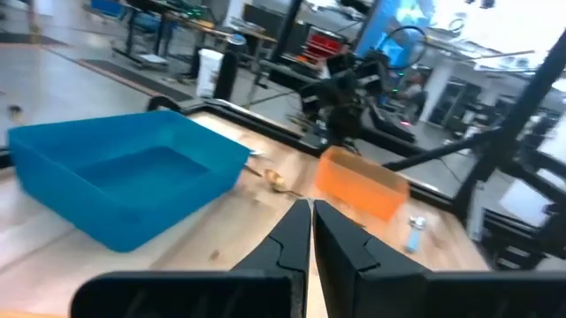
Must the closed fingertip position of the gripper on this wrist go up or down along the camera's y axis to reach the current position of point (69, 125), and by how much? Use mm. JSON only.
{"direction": "up", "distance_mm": 65}

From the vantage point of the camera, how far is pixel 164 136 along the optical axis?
51.3 cm

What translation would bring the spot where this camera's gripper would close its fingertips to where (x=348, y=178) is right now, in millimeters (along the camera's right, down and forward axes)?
(115, 15, 458)

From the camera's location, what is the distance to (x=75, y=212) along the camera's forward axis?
0.29 m

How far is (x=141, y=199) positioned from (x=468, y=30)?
5032mm

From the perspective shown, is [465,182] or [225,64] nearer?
[465,182]

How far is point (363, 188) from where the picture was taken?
0.56m

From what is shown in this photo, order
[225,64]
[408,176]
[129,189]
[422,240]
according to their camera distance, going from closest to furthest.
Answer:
[129,189]
[422,240]
[408,176]
[225,64]

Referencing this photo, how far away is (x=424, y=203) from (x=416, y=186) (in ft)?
0.20

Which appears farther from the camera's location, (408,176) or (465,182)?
(408,176)

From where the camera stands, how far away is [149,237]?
0.32m

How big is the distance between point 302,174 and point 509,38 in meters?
4.85

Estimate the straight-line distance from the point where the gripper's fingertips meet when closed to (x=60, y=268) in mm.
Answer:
271

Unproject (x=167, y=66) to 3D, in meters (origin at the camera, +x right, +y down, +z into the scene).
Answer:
(-1.796, -1.446, 4.340)

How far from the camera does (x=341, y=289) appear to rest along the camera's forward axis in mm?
71

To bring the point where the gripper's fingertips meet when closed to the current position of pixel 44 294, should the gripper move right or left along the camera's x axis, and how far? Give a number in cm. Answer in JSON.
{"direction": "left", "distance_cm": 20.8}

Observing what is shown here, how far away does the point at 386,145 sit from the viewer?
1078mm

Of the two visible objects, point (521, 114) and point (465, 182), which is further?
point (465, 182)

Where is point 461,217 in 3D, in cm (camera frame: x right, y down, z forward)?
(43.6, 13.9, 70.5)

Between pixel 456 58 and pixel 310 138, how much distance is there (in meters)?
4.24

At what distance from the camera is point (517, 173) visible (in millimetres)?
767

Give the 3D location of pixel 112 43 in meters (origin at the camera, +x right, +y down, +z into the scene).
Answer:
(-2.690, -1.838, 4.417)

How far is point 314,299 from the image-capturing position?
326mm

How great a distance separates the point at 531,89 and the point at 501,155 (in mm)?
151

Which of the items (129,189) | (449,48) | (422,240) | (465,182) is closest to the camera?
(129,189)

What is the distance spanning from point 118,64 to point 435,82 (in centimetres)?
443.0

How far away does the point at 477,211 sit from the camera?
0.66m
